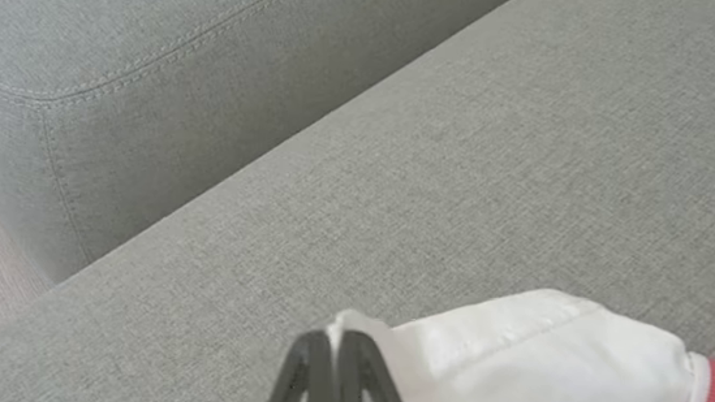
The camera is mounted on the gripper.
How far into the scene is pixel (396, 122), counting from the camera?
0.307 metres

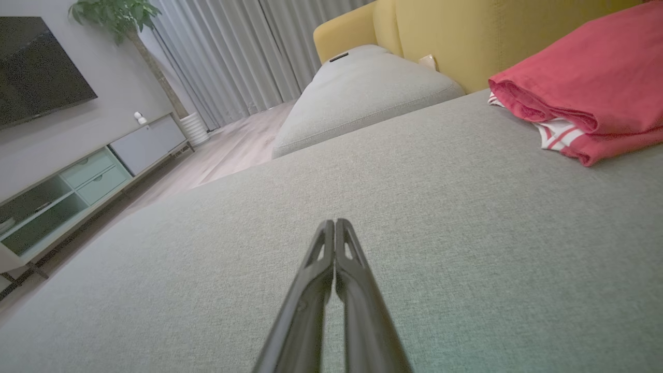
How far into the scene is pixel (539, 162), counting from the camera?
0.215 metres

